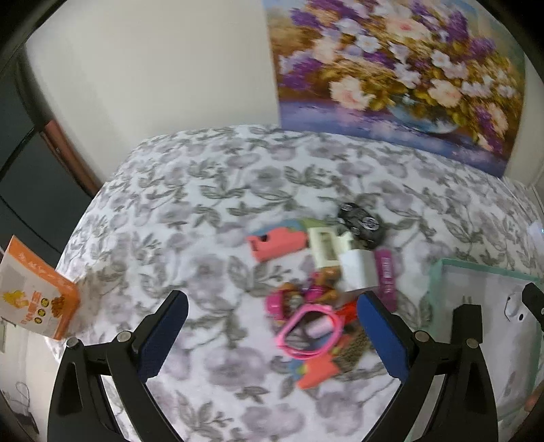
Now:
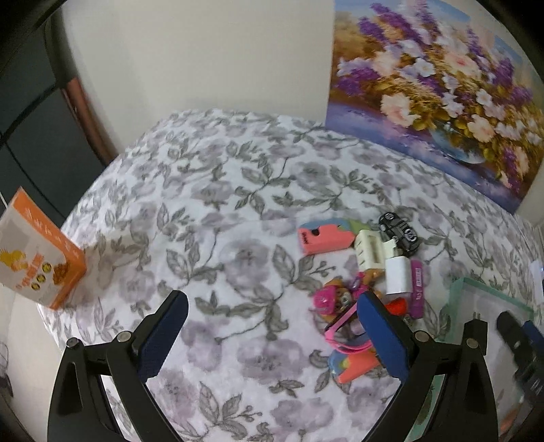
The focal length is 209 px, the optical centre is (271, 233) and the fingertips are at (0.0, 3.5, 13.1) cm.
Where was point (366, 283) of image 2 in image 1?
[320, 283]
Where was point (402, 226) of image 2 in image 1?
[360, 216]
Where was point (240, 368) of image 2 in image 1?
[207, 376]
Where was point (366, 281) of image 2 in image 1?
[320, 281]
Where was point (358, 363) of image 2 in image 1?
[317, 368]
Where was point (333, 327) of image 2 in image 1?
[283, 333]
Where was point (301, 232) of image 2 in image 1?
[250, 240]
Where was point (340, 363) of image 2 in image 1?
[298, 368]
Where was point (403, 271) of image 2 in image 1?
[360, 265]
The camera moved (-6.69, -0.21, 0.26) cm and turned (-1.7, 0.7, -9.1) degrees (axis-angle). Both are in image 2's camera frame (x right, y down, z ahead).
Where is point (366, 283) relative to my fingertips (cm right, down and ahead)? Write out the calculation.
In image 1: (320, 283)
Lens distortion: too large to triangulate
Depth: about 21.6 cm
Right of the camera: about 10.8 cm
Down from the camera: about 5.7 cm
Offset = (right, down, depth) - fingertips = (10.8, 5.7, 21.6) - (0.0, 3.5, 13.1) = (10.8, 2.2, 8.5) cm
Between the fingers? no
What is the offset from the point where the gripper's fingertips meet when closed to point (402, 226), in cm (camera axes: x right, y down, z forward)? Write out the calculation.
In image 1: (360, 216)
Lens distortion: too large to triangulate
Depth: about 24.5 cm
Right of the camera: about 18.0 cm
Down from the camera: about -0.9 cm
Offset = (right, down, depth) - fingertips = (18.0, -0.9, 24.5) - (0.0, 3.5, 13.1) = (18.0, -4.4, 11.4) cm
Between the fingers? no
